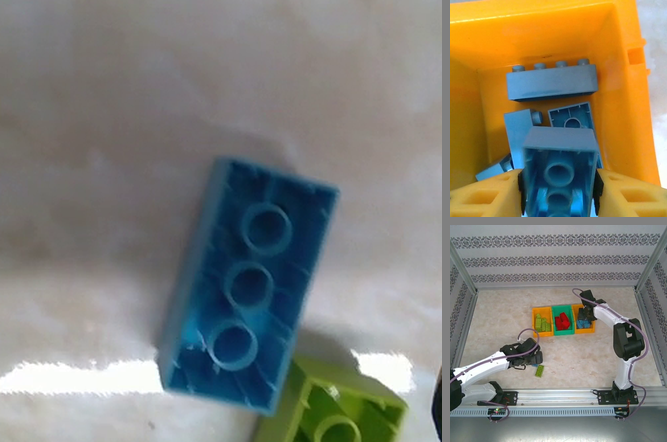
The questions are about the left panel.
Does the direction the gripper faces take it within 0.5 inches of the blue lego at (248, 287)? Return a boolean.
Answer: false
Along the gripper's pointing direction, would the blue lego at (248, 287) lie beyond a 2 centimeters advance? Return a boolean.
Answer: true
